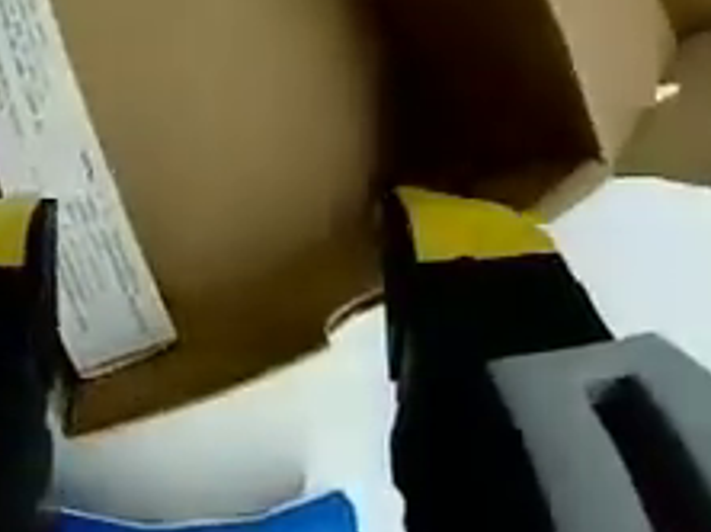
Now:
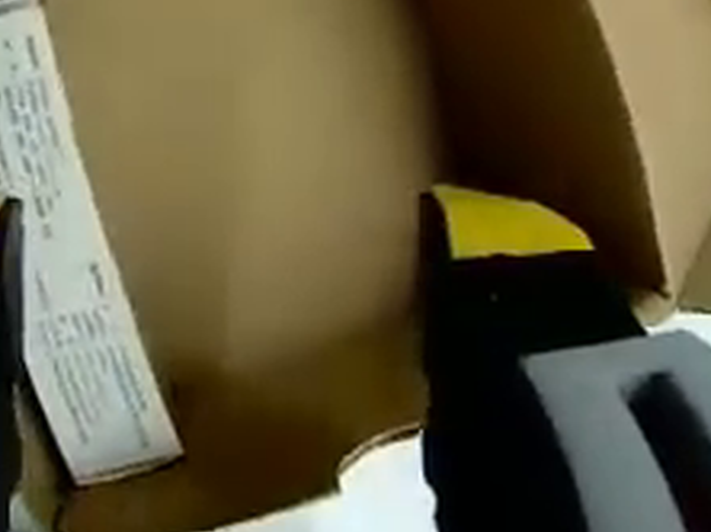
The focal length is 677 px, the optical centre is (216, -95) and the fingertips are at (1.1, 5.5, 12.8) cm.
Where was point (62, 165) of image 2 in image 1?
[51, 63]
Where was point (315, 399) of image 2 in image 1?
[293, 281]
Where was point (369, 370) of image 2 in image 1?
[339, 254]
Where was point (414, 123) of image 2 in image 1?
[362, 36]
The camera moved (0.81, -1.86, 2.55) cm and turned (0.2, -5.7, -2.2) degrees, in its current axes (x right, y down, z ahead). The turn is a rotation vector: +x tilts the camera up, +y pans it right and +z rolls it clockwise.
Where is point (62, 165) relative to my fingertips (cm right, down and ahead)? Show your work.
Same point in image 1: (51, 63)
Lens distortion: too large to triangulate
Estimated depth ≈ 14.0 cm
Right of the camera ≈ -3.4 cm
Down from the camera ≈ 5.8 cm
Offset = (right, down, depth) − fingertips = (-3.4, 5.8, 14.0) − (1.1, 5.5, 12.8) = (-4.5, 0.3, 1.2) cm
Between the fingers? maybe
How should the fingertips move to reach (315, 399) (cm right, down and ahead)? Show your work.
Same point in image 1: (293, 281)
Lens distortion: too large to triangulate
Estimated depth ≈ 14.0 cm
Right of the camera ≈ 2.6 cm
Down from the camera ≈ 12.8 cm
Offset = (right, down, depth) − fingertips = (2.6, 12.8, 14.0) − (1.1, 5.5, 12.8) = (1.5, 7.3, 1.2) cm
Between the fingers? no
